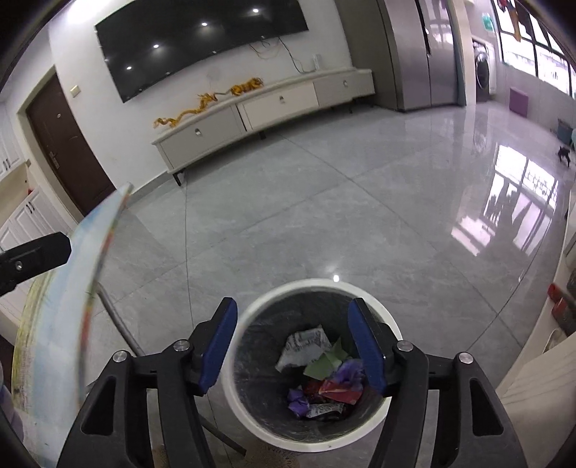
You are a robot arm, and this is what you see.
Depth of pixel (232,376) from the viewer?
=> 26 cm
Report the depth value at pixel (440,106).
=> 146 cm
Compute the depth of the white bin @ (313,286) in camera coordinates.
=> 33 cm
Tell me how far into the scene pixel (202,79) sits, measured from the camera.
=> 124 cm
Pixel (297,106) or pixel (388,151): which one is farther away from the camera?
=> pixel (297,106)
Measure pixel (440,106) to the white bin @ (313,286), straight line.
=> 228 cm
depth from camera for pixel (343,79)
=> 137 cm
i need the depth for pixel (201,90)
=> 130 cm
